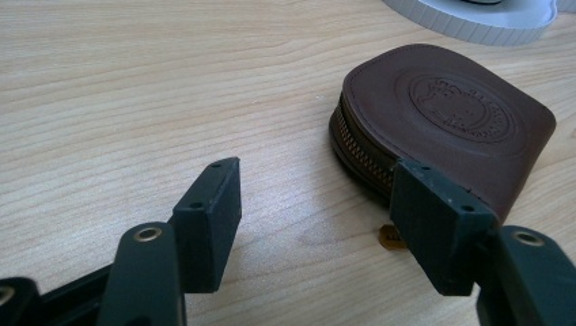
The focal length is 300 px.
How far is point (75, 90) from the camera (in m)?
0.147
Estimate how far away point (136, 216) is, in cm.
11.5
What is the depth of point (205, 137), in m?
0.142
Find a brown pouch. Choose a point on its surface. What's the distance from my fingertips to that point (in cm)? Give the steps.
Where the fingertips would meet: at (314, 180), depth ≈ 11.2 cm
Brown pouch: at (428, 110), depth ≈ 12.9 cm
Ahead = object depth - fingertip depth = 12.9 - 11.2 = 1.7 cm
Right of the fingertips ≈ 5.2 cm
Down from the fingertips ≈ -3.0 cm
Distance = √(ahead² + right² + down²) = √(1.7² + 5.2² + (-3.0)²) = 6.2 cm
